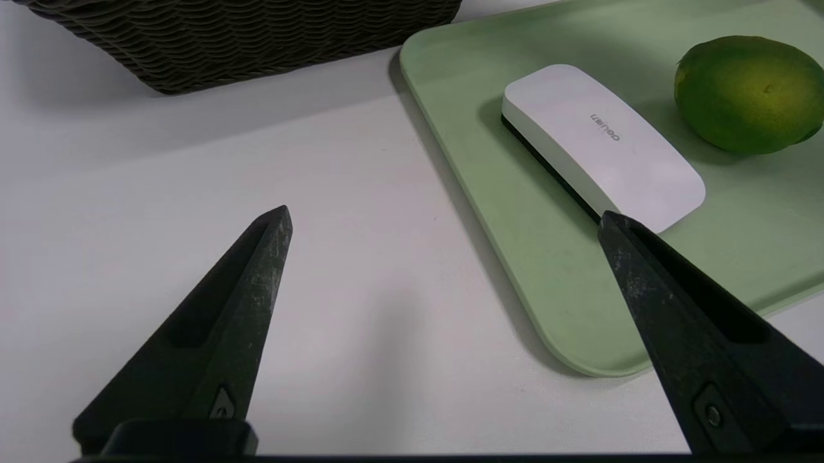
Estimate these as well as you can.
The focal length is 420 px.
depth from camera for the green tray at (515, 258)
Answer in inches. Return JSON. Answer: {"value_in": 9.3}
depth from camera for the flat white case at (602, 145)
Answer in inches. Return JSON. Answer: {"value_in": 9.3}
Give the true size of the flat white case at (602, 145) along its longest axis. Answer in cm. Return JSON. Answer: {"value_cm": 12.7}
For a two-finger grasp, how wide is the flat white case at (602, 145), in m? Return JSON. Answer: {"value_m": 0.062}
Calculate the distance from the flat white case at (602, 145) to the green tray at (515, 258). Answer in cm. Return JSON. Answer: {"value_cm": 8.2}
